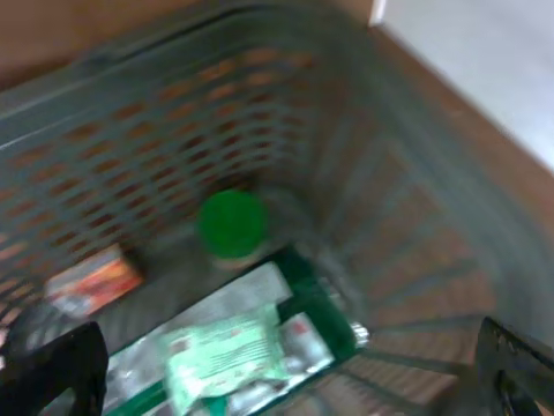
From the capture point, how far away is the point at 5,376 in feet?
0.225

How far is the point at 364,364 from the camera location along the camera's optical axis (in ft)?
1.166

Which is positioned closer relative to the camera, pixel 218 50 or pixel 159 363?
pixel 218 50

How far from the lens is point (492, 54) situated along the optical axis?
50.9 centimetres

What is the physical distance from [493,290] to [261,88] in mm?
234

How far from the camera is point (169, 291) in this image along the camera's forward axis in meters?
0.428

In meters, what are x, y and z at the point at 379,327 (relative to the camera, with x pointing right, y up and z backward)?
(0.107, -0.125, -0.387)

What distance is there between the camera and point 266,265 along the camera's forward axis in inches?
17.09

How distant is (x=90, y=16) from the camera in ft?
1.059

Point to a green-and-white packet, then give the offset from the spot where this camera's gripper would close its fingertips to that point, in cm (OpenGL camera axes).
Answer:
[237, 348], offset (-4.2, -10.3, -27.2)

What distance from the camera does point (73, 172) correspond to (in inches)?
11.59

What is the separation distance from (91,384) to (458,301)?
0.764 ft

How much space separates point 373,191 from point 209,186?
0.192 metres

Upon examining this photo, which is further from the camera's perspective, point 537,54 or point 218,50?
point 537,54

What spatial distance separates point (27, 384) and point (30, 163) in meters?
0.241

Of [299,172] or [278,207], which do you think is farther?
[278,207]

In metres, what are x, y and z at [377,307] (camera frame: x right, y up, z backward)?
(0.107, -0.105, -0.391)

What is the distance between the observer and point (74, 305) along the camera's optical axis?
0.395m
